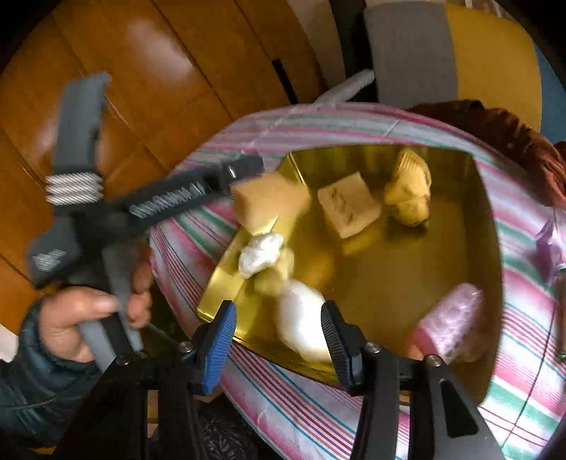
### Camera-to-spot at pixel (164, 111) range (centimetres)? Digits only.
64.8

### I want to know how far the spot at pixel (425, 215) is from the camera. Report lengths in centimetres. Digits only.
19.3

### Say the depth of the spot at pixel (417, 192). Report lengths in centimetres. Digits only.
18.9

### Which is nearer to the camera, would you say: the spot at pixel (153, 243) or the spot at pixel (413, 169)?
spot at pixel (413, 169)

